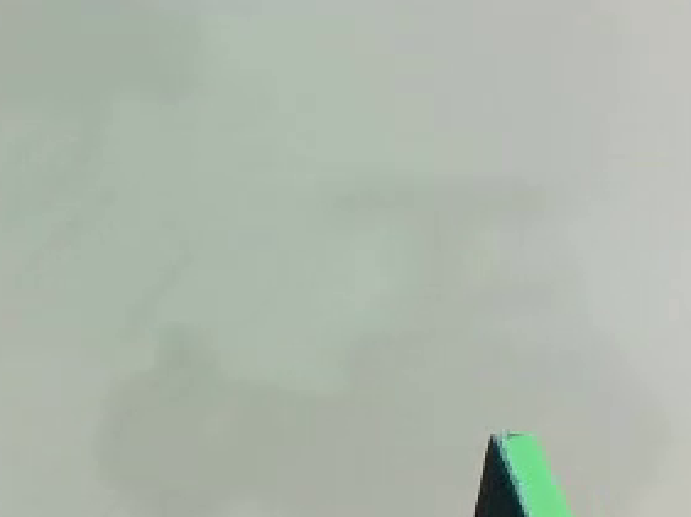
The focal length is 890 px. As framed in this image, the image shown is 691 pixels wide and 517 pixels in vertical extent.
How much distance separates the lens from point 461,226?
323mm

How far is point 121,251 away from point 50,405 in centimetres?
5.4

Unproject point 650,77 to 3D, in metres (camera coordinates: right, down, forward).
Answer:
(0.135, -0.077, 0.368)

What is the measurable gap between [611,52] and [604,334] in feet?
0.387

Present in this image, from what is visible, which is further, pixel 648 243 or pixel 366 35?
pixel 648 243

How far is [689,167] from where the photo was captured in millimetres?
371

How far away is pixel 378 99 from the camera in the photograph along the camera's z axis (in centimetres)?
31.6

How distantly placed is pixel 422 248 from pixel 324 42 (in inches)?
3.19

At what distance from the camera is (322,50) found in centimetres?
31.0

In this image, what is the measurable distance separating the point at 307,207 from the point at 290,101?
37 millimetres

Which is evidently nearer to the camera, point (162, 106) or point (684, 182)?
point (162, 106)

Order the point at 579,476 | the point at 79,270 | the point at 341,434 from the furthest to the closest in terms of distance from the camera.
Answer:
the point at 579,476 → the point at 341,434 → the point at 79,270

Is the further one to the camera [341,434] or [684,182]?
[684,182]

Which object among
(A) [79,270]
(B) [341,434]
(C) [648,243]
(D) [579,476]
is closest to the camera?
(A) [79,270]

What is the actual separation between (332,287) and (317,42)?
0.087 m

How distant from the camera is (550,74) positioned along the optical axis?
1.137ft

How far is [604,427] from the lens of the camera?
339 millimetres

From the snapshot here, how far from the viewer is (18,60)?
0.885ft

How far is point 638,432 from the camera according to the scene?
0.345m

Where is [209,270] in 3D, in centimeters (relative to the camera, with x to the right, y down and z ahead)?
(-4.4, 0.4, 28.7)

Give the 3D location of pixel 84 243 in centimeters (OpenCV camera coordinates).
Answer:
(-8.2, -0.4, 27.3)

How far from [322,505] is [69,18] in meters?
0.185

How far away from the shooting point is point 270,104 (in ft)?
0.986
